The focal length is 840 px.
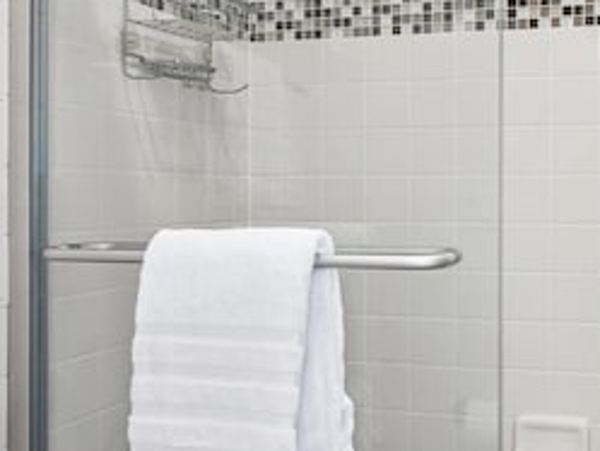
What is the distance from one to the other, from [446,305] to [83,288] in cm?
59

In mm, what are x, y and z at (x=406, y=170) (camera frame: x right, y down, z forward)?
(150, -78, 1181)

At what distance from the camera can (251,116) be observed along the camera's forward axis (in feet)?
4.15

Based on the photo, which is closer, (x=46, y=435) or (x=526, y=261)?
(x=46, y=435)

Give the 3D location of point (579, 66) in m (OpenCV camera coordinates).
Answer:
(0.62, -0.35, 1.78)

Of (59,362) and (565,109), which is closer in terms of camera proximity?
(59,362)

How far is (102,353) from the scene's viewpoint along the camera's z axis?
140 cm

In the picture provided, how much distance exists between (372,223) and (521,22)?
0.88 metres

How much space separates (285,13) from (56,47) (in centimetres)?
42

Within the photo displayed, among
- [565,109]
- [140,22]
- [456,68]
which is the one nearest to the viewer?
[456,68]

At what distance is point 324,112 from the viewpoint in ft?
4.02

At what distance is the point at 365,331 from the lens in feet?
3.94

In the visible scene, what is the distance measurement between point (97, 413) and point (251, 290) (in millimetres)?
394

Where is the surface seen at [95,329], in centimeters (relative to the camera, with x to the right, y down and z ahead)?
(-30, 16, 142)

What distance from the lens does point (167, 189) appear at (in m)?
1.33

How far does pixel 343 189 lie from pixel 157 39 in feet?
1.29

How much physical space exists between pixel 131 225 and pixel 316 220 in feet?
1.00

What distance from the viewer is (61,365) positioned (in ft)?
4.85

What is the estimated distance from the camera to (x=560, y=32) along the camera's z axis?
179 centimetres

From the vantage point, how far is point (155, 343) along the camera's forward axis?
4.14 ft

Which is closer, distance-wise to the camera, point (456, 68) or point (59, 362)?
point (456, 68)

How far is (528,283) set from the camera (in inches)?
73.0

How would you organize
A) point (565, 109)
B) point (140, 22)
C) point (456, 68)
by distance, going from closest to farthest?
point (456, 68), point (140, 22), point (565, 109)
